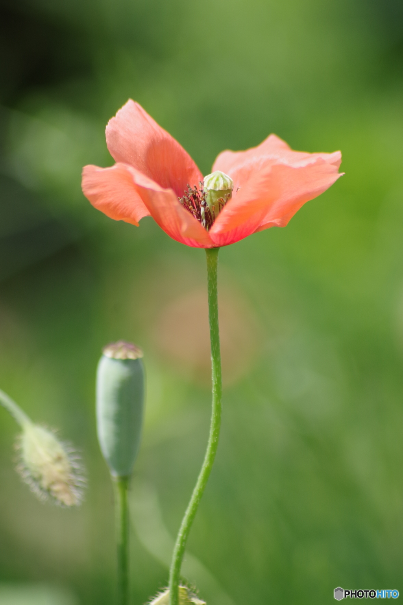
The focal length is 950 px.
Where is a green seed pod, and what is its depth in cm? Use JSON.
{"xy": [119, 406], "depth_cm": 14.6}
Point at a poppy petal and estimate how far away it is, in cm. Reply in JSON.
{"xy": [273, 198], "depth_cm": 14.1}
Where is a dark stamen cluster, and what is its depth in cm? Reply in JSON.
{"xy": [200, 206], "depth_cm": 17.1}
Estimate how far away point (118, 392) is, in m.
0.145
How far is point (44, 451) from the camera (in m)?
0.149
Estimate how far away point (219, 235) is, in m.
0.145
